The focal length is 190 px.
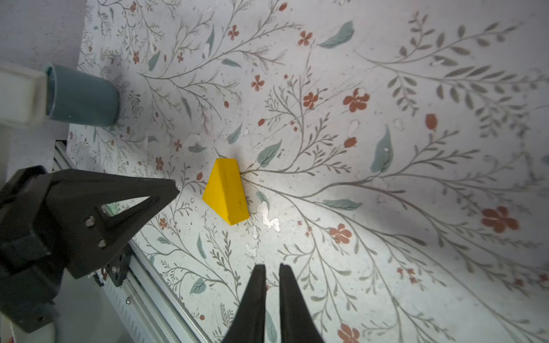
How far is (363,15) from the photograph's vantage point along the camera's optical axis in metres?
0.141

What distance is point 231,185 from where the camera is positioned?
18.0 centimetres

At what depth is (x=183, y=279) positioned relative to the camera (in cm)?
24.5

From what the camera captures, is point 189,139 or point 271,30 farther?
point 189,139

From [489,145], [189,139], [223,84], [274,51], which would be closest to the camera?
[489,145]

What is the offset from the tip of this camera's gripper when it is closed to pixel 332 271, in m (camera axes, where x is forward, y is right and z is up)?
(0.059, 0.049, -0.028)

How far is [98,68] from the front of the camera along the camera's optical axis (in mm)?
362

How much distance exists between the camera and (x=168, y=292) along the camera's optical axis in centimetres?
25.9

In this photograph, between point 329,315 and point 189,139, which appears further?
point 189,139

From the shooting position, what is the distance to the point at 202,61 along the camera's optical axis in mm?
224

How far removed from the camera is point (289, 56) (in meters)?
0.171

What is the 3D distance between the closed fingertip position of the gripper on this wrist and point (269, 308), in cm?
11.6

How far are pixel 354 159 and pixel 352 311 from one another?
10.9cm

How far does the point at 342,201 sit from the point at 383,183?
0.031 metres

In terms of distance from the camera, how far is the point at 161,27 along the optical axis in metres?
0.263

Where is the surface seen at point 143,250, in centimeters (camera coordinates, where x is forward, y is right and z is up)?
(28.9, -19.5, -11.7)

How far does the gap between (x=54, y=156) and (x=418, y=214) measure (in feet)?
2.466

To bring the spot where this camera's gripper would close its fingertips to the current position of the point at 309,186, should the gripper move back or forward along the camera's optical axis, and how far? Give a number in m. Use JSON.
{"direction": "forward", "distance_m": 0.068}

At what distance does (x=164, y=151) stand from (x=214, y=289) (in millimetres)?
175

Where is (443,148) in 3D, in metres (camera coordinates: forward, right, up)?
(0.120, 0.107, 0.011)

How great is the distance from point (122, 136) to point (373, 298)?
0.394 m

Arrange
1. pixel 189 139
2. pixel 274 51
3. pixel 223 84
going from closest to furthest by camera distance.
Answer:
pixel 274 51 < pixel 223 84 < pixel 189 139

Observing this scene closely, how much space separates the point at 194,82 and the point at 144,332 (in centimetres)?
34.4

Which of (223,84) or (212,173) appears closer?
(212,173)

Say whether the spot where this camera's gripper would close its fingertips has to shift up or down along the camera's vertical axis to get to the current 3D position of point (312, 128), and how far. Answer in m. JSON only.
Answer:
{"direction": "up", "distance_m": 0.081}

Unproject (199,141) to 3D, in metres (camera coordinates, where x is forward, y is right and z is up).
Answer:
(0.228, -0.087, 0.028)

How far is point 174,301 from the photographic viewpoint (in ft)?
0.827
